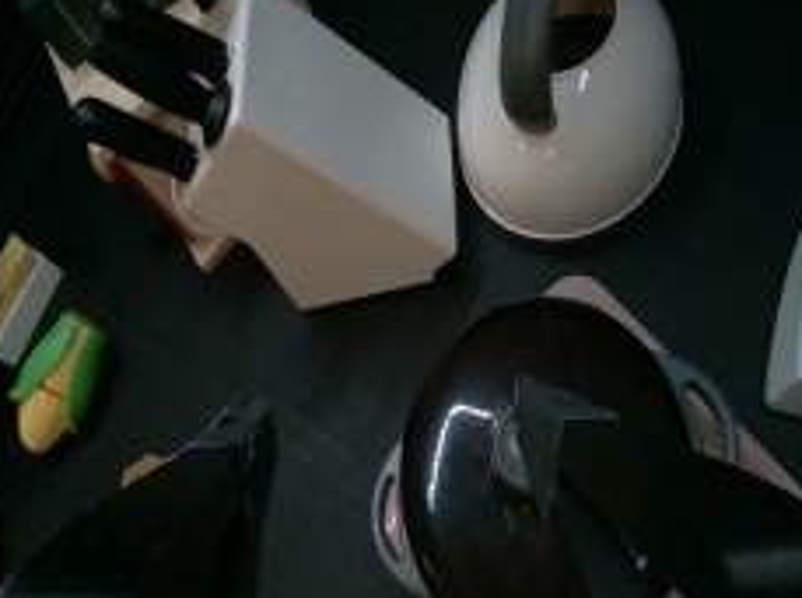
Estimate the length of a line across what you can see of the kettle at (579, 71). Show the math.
Actual size ≈ 10.9 cm
Edges: (464, 71), (677, 71)
Size in pixels = 677 − 464 = 213 px
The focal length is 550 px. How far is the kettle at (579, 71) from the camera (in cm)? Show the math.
Distance from the camera = focal length × actual size / size in pixels = 550 × 10.9 / 213 = 28.1 cm
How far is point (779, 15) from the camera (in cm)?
31.6
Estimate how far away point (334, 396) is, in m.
0.352
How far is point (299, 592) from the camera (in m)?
0.321
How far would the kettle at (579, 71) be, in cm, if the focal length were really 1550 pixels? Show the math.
Distance from the camera = focal length × actual size / size in pixels = 1550 × 10.9 / 213 = 79.3 cm
